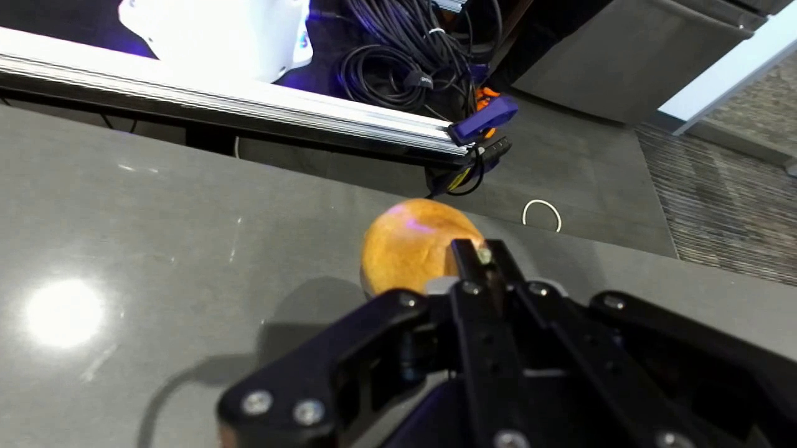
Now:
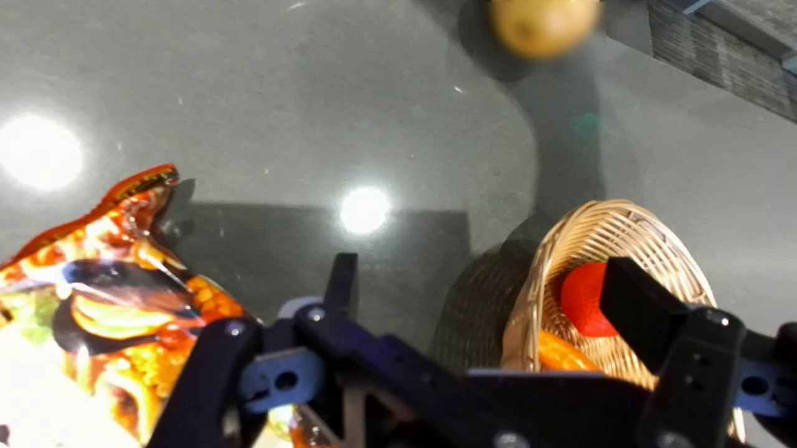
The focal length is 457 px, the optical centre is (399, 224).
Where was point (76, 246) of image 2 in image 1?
out of view
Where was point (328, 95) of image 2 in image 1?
[225, 350]
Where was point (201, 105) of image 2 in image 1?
[79, 388]
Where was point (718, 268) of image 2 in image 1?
out of view
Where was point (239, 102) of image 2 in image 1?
[123, 377]
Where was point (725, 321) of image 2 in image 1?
on the gripper
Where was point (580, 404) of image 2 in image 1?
on the gripper
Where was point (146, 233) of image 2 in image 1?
out of view
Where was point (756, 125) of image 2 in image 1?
[726, 290]
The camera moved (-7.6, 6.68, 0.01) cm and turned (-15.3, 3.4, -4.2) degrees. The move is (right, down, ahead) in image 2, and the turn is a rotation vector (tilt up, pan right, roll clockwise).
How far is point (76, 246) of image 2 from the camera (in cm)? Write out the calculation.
Same point in image 1: out of view, so can't triangulate
Depth ≈ 15.1 cm
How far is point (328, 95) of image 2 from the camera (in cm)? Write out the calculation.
Same point in image 1: (225, 350)
Lens distortion: small
Corrected for the turn = (225, 350) rotated by (15.3, -3.4, 4.2) degrees = (195, 213)
Parallax in x = 195 - 328 = -133 px
Pixels from centre = 195 - 399 = -204 px
Depth = (focal length × move right - pixels from centre × move ahead) / parallax = (457 × (-7.6) - (-204) × 0.01) / (-133) = (-3473.2 - (-2.04)) / (-133) = -3471.16 / (-133) = 26.1 cm
